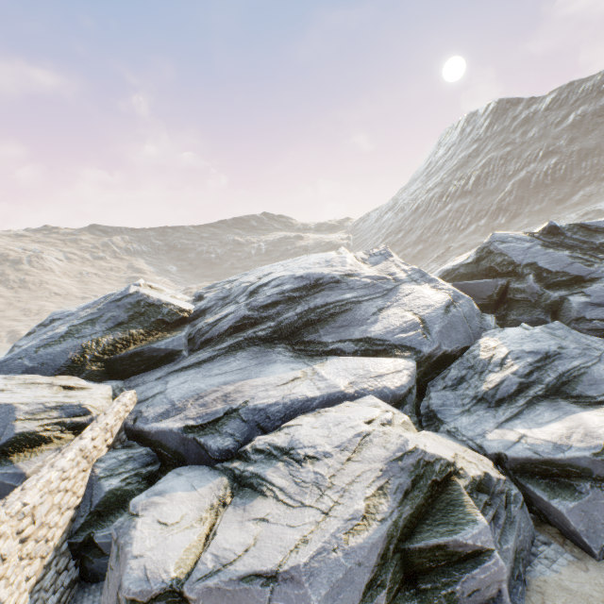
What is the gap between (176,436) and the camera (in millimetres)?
8641

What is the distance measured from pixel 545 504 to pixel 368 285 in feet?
32.8

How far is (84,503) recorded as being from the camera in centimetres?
765

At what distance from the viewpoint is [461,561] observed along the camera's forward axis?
4613mm

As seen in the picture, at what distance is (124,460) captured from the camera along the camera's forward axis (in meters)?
8.88

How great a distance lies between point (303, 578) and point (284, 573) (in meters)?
0.28

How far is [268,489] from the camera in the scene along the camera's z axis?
236 inches

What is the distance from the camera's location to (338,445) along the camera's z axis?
20.4 feet

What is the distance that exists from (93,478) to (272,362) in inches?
244

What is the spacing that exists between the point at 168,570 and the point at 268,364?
7.05 meters

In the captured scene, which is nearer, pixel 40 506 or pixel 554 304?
pixel 40 506

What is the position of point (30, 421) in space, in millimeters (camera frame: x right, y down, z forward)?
(-7588, 3339, 8445)

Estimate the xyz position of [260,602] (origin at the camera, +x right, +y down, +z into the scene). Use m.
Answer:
(-0.56, 4.02, 4.04)

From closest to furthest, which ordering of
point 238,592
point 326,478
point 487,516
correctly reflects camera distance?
1. point 238,592
2. point 326,478
3. point 487,516

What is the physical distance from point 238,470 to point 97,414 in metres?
5.66

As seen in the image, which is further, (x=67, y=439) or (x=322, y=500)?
(x=67, y=439)

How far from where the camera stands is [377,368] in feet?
32.1

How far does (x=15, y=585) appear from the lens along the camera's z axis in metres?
5.52

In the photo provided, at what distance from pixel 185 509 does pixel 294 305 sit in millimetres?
9462

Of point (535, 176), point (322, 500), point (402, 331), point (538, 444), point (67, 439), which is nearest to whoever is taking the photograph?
point (322, 500)

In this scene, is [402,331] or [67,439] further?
[402,331]

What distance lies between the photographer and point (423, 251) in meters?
78.9

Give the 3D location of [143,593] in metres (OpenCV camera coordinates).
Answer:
(-2.42, 4.46, 4.62)
